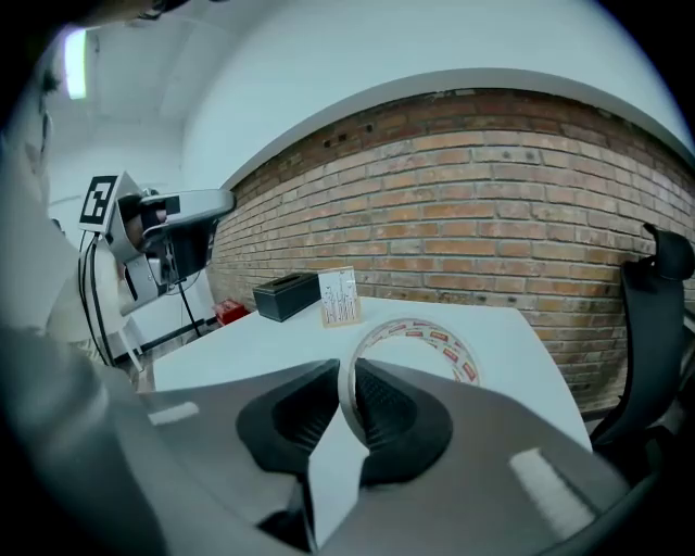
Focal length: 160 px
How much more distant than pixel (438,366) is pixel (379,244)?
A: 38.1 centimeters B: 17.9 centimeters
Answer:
A
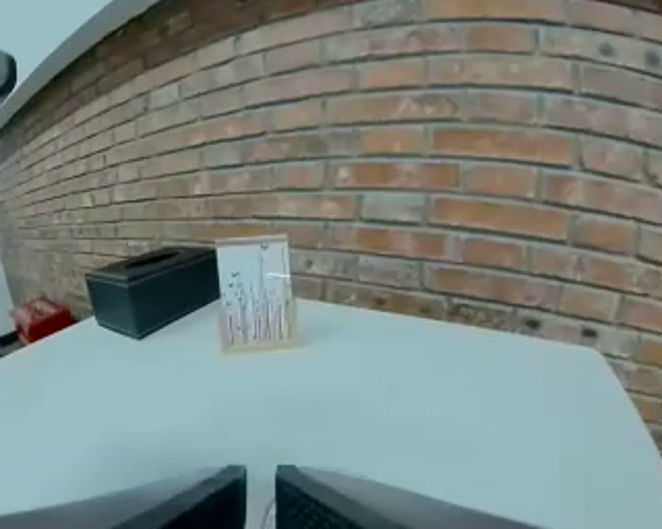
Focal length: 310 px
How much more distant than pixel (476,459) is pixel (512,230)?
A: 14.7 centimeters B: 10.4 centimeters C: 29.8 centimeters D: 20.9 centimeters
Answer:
C
